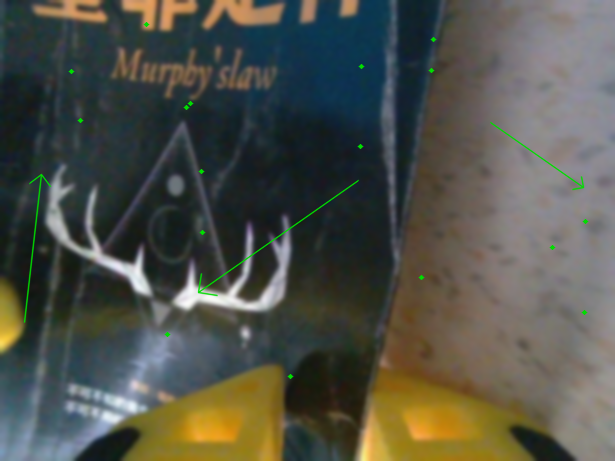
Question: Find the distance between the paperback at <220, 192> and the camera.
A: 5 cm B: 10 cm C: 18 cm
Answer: B

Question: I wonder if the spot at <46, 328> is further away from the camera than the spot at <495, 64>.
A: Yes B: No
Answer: A

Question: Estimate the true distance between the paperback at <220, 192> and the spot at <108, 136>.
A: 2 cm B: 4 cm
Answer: B

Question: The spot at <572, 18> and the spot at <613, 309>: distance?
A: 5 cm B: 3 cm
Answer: A

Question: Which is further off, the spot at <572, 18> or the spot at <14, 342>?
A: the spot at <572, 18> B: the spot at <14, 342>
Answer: B

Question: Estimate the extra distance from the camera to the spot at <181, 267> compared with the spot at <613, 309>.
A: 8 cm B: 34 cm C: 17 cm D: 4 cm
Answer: D

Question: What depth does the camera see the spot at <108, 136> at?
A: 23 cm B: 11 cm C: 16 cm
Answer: B

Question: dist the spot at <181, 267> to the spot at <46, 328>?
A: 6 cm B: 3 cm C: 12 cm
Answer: A

